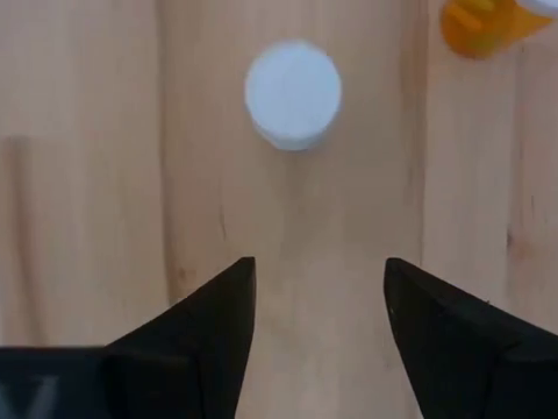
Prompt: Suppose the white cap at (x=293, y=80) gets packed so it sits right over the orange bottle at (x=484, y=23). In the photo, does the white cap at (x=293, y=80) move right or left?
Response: right

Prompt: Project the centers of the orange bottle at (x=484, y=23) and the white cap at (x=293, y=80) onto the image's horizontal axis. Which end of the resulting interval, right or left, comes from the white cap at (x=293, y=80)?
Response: left

